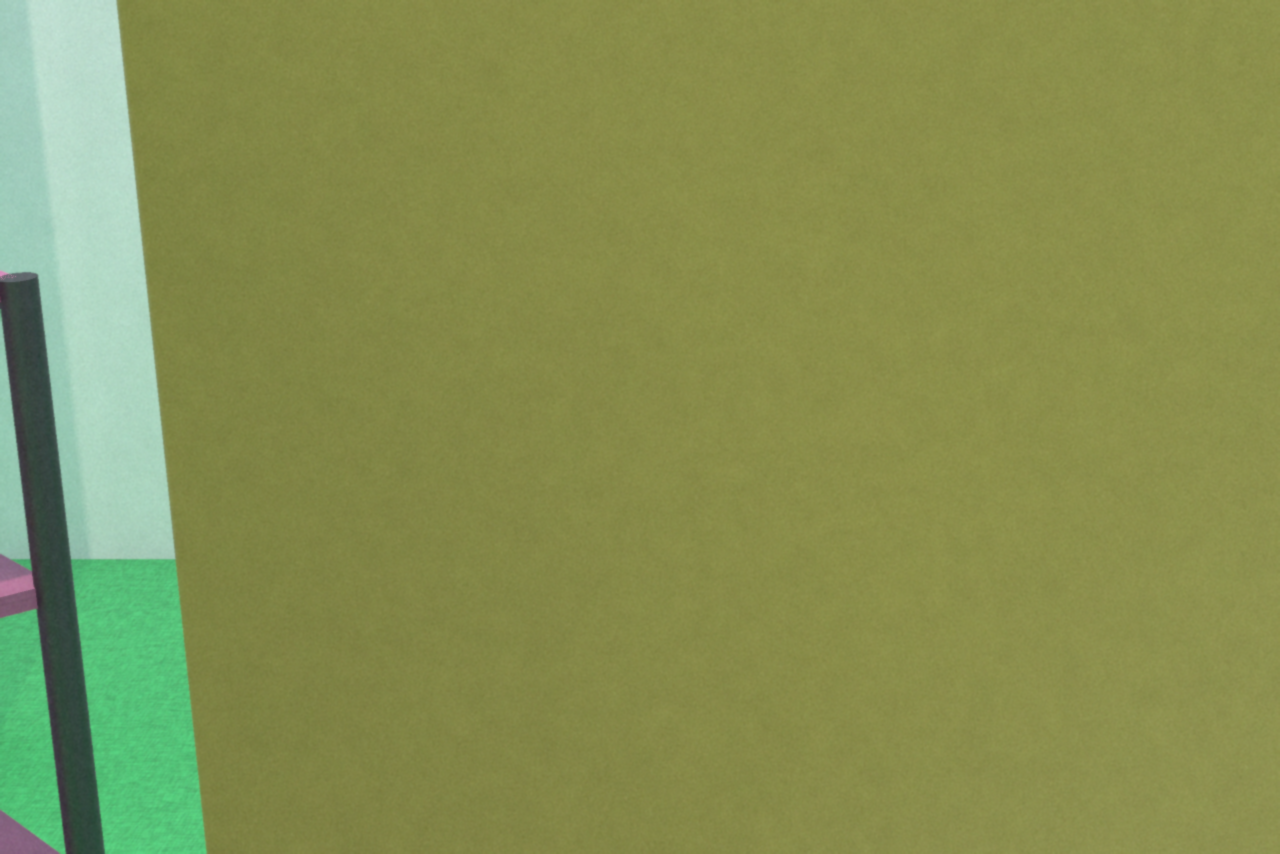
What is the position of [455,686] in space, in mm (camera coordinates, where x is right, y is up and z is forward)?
(-15, -22, 258)

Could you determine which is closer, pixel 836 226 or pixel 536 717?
pixel 836 226

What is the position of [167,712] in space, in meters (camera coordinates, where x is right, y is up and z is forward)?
(-0.441, -0.266, 2.880)

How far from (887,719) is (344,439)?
0.055 meters

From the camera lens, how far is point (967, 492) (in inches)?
8.71

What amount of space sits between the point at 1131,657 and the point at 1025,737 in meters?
0.012

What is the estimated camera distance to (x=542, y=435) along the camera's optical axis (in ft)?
0.802

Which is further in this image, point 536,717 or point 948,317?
point 536,717

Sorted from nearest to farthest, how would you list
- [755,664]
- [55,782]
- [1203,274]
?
[1203,274] < [755,664] < [55,782]

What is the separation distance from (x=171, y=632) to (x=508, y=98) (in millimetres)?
2901

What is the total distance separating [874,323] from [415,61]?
1.78 inches

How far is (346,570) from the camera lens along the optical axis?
10.31 inches

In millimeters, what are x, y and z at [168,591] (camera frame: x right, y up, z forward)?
(-491, -171, 3216)

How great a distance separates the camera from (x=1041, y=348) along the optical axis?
21.4 cm

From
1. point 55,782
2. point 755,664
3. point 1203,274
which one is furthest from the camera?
point 55,782

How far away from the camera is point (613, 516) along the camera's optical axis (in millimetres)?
242

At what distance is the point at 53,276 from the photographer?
324.9cm

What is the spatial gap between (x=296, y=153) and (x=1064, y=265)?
0.234 feet

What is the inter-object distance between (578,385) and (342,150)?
0.093ft

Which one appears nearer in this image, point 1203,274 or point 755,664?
point 1203,274

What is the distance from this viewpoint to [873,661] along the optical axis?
23.0 centimetres

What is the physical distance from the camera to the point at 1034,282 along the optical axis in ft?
0.700

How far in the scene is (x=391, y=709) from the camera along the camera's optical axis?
26.3cm
